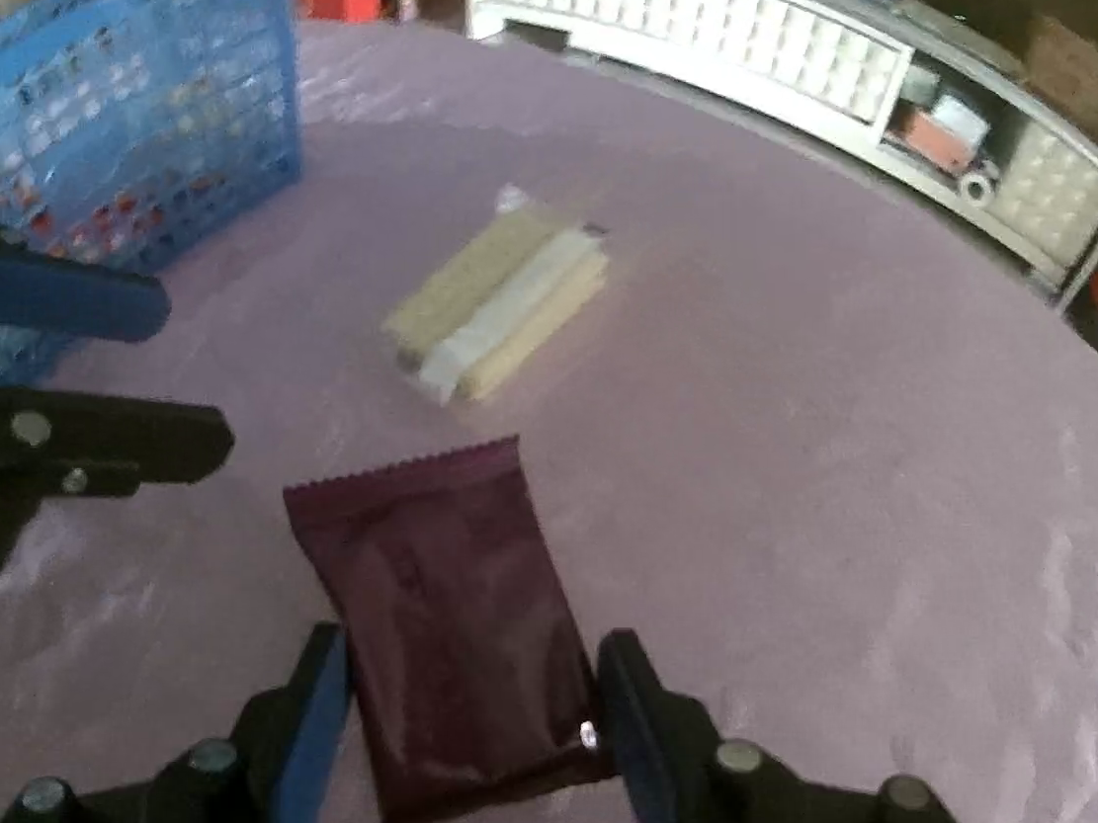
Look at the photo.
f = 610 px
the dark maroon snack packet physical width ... 0.045 m
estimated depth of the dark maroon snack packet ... 0.116 m
